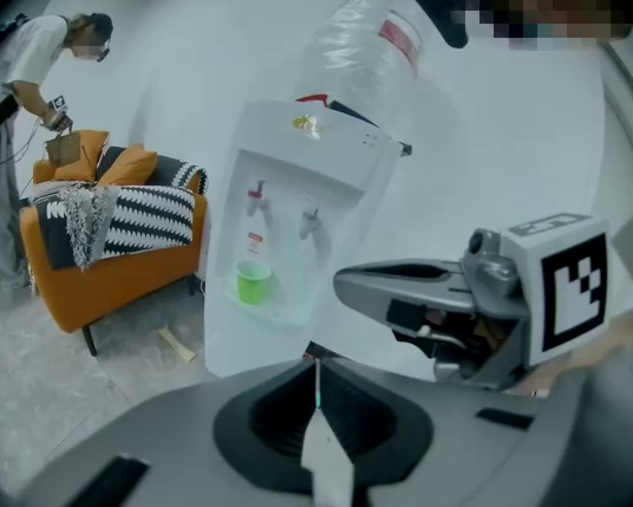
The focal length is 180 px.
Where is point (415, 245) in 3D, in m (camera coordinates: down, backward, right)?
(-0.033, -0.558, 0.332)

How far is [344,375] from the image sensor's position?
3.01 inches

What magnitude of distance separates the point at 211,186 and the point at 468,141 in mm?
985

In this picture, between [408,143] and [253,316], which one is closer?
[253,316]

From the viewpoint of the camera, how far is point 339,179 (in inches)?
10.85

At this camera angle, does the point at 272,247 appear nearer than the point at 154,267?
Yes

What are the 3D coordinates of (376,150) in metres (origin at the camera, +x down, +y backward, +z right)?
(-0.161, -0.253, 0.091)

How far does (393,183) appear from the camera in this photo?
1.751 feet

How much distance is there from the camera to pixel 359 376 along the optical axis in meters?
0.073

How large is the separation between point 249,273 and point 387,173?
32.2 centimetres

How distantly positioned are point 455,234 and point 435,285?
57.7 cm

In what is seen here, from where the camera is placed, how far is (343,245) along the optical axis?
0.312 m

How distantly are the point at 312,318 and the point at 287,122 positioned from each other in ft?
1.232

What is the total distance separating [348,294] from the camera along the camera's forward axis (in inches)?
5.30

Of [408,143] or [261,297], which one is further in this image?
[408,143]

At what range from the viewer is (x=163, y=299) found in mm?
728

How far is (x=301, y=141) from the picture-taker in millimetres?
272

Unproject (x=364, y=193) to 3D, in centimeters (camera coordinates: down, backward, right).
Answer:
(-9.7, -27.6, 7.6)

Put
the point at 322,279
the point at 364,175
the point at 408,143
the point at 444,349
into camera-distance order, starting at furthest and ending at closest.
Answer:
1. the point at 408,143
2. the point at 322,279
3. the point at 364,175
4. the point at 444,349

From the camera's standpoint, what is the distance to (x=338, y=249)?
32.2 centimetres

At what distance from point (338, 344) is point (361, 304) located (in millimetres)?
723

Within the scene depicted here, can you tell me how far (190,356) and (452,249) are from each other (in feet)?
3.442

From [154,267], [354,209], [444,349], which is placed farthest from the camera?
[154,267]
